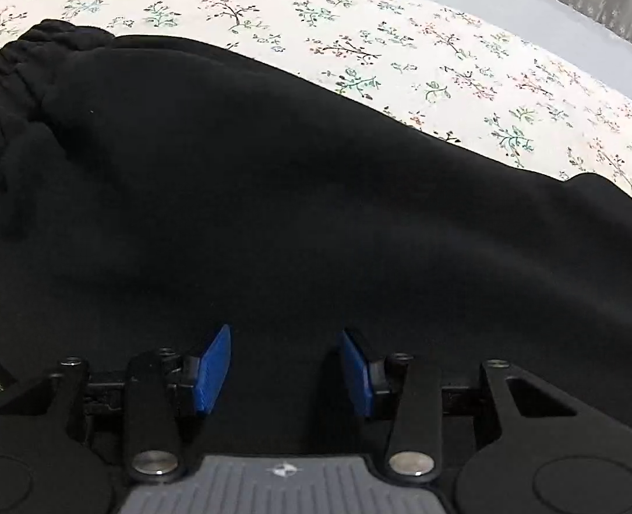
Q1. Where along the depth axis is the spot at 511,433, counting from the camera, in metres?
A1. Roughly 0.067 m.

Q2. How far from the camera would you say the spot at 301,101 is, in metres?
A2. Roughly 0.161 m.

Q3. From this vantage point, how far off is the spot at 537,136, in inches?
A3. Roughly 11.9 in.

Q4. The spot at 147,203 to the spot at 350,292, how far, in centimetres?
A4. Roughly 7.9 cm.

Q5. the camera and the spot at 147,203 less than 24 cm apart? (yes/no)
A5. Yes.

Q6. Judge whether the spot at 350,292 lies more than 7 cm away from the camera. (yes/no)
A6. Yes.

